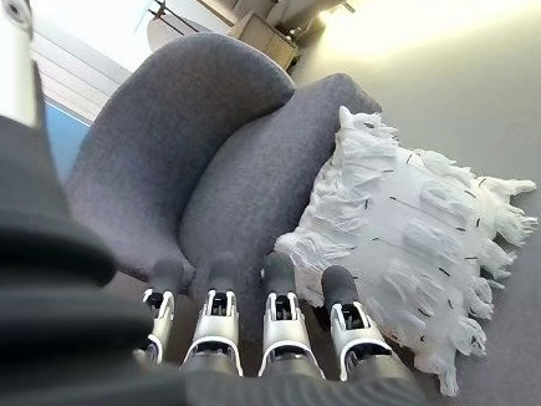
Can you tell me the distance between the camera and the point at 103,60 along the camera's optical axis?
1979mm

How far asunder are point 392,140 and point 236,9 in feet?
6.109

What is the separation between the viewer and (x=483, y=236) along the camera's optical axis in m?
0.729

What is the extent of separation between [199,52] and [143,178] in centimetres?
42.4

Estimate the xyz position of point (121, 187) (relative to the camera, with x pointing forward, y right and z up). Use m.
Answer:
(1.095, -0.460, 0.047)

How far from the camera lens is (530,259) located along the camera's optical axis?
0.727 meters

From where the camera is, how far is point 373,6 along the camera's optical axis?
165.6 cm

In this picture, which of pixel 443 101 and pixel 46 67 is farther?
pixel 46 67

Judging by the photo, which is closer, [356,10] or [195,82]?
[195,82]

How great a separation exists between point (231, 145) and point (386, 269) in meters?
0.632

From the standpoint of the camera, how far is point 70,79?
1.924 meters

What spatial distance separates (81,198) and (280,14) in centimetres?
159.1

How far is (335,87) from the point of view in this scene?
83.2 cm

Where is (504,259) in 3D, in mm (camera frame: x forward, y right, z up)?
(740, 439, -108)

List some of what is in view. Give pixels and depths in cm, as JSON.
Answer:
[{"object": "cushion", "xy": [416, 232], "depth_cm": 68.3}]

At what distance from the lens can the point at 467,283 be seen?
2.342 ft

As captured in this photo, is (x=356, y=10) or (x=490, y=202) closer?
(x=490, y=202)

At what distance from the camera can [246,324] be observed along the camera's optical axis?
0.775 meters
